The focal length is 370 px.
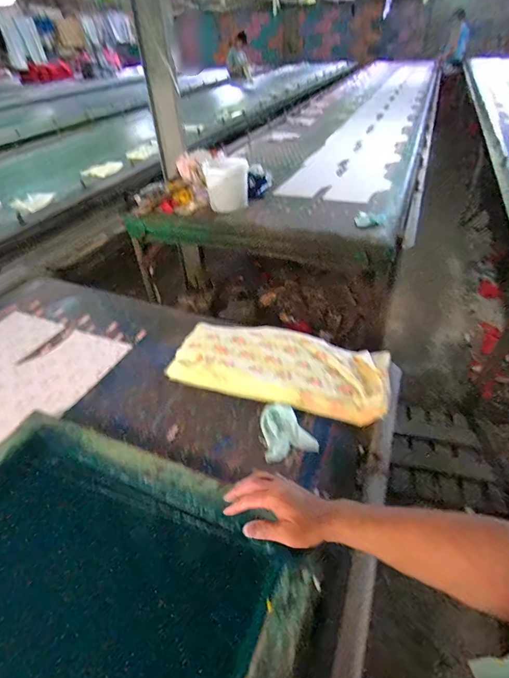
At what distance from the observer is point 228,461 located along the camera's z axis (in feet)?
2.452

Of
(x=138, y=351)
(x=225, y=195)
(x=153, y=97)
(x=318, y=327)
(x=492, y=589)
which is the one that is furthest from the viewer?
(x=318, y=327)

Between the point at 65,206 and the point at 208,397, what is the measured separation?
5.791ft

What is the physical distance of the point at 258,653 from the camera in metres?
0.490

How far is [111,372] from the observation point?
952mm

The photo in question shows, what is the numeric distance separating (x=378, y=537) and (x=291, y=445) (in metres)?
0.314

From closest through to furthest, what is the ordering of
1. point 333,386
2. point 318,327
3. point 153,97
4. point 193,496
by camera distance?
point 193,496 → point 333,386 → point 153,97 → point 318,327

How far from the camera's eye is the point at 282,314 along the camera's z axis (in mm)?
2571

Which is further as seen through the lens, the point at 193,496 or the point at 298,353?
the point at 298,353

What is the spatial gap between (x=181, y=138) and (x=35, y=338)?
5.255ft

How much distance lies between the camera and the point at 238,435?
31.14 inches

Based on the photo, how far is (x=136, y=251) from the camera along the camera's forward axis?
1896 millimetres

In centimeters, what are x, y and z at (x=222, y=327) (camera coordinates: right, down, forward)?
(-9.4, -3.3, 107.8)

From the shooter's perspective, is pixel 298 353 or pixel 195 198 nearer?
pixel 298 353

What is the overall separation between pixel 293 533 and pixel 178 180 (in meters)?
2.136

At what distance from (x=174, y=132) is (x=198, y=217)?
762 millimetres

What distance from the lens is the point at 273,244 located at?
1.690 m

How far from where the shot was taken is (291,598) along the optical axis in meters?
0.516

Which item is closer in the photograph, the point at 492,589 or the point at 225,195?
the point at 492,589

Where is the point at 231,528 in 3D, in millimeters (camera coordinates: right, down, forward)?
(-40, 331, 643)

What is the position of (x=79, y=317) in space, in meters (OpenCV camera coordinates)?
(-0.536, -0.065, 1.131)

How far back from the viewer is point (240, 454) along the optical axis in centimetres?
75.7

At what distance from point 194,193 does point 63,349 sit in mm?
1163
